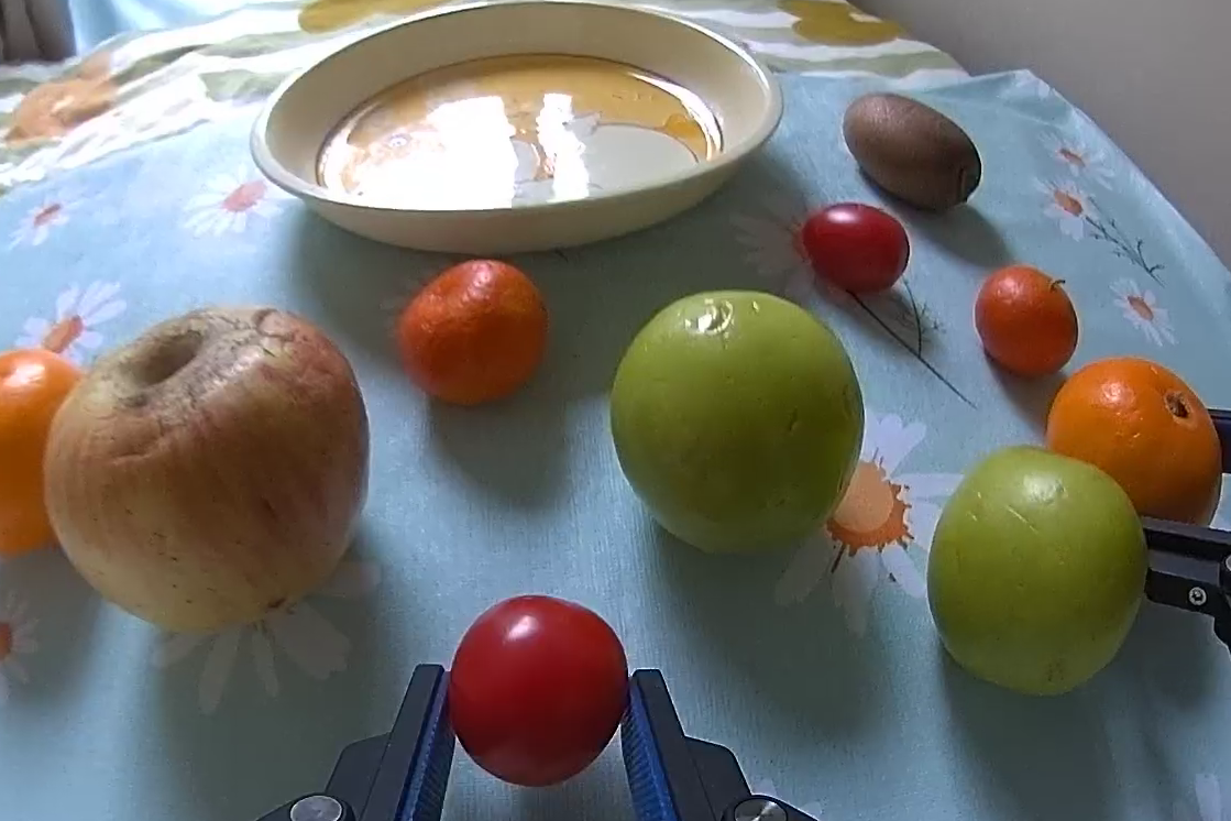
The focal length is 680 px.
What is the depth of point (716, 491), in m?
0.123
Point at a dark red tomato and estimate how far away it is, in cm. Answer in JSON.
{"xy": [541, 672], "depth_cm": 10.5}
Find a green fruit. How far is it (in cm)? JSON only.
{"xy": [737, 398], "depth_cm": 11.9}
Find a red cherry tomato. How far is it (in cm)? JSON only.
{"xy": [853, 244], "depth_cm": 18.0}
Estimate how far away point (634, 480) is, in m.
0.137
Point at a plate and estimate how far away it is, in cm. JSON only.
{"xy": [510, 126], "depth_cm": 24.4}
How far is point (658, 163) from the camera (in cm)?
22.4
